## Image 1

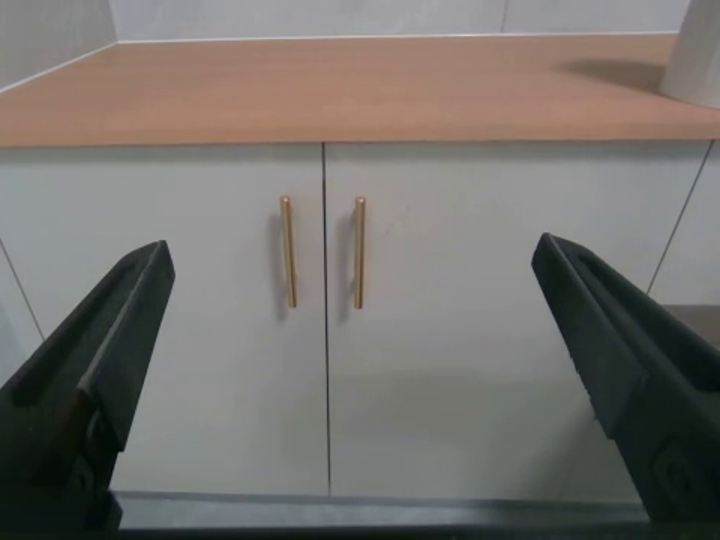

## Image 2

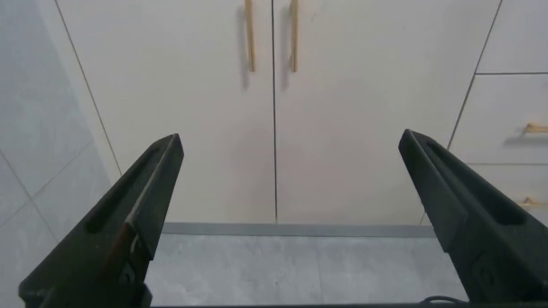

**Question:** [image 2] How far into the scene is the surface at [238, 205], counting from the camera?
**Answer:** 827 millimeters

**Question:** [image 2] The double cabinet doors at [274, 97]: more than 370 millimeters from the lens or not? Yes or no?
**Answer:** Yes

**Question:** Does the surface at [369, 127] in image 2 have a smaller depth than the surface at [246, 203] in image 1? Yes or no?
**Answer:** No

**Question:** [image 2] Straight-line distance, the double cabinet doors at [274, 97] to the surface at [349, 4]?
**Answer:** 229 millimeters

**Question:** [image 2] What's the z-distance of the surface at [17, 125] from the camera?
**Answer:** 510 millimeters

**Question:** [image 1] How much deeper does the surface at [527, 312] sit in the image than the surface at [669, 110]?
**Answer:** 104 millimeters

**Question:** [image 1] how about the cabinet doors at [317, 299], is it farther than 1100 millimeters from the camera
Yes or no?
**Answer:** No

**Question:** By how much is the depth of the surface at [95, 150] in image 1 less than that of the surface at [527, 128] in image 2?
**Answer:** 164 millimeters

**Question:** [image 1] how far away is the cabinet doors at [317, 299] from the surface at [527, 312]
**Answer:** 274 millimeters

